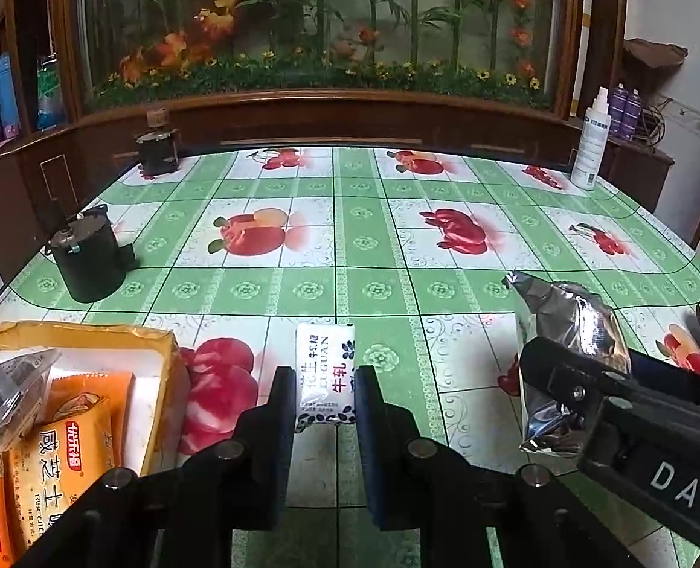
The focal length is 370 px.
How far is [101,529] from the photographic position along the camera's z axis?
44 mm

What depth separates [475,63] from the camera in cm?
111.1

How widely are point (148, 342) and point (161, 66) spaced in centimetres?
119.7

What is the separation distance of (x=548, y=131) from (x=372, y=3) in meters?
0.787

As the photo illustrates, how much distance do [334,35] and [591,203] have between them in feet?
3.195

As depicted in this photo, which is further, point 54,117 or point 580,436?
point 54,117

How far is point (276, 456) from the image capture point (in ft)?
0.249

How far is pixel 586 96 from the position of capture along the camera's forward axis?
1193mm

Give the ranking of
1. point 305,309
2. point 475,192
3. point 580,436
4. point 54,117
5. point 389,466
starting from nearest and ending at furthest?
point 389,466 < point 580,436 < point 305,309 < point 475,192 < point 54,117

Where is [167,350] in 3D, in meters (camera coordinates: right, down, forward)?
(-0.094, 0.035, 0.173)

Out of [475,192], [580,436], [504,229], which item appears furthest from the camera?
[475,192]

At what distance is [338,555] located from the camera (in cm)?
13.9

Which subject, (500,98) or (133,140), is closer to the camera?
(133,140)

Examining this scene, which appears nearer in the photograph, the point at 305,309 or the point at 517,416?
the point at 517,416

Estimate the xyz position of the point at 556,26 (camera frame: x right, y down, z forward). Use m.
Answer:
(0.803, -0.963, 0.987)

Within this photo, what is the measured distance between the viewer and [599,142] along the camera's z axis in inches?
18.27

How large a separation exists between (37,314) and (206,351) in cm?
17.5

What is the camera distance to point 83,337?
17.8 cm

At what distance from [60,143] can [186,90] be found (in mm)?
516

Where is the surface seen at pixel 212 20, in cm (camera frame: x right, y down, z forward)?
(-41.9, -83.5, 89.3)

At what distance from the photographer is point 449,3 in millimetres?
977

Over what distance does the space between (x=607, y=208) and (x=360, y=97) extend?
85.1cm

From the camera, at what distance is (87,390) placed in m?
0.180
